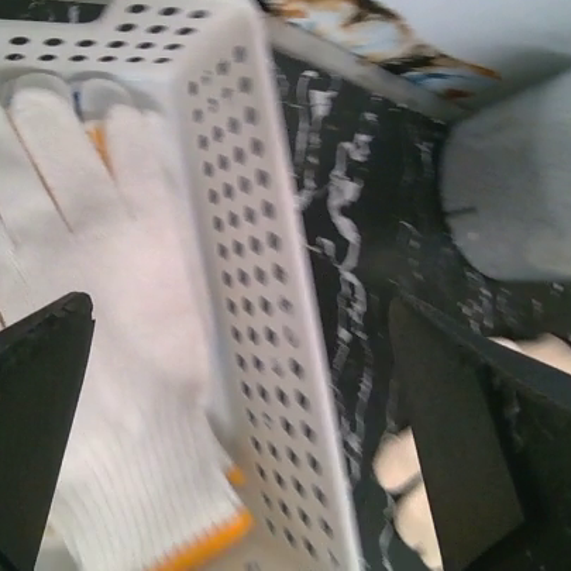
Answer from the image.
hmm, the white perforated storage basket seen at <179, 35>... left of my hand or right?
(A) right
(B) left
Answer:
B
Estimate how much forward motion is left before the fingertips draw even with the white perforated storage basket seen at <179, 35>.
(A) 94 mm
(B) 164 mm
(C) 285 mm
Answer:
B
